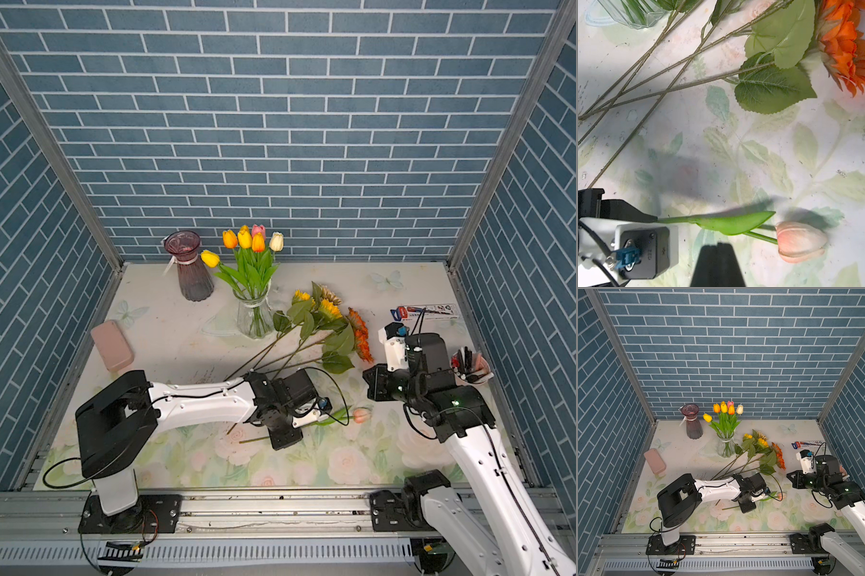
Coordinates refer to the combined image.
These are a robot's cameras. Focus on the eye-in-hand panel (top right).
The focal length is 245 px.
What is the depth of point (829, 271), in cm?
23.8
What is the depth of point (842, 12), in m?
0.215
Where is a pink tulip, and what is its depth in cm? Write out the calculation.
Position in the image: (800, 241)
Edge pixels: (777, 243), (828, 240)
Apparent span = √((828 − 777)² + (243 − 240)²) = 51 px
Real span ≈ 4.9 cm
Depth = focal length × real span ÷ apparent span = 245 × 4.9 ÷ 51 = 23.5 cm
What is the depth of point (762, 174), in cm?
28.4
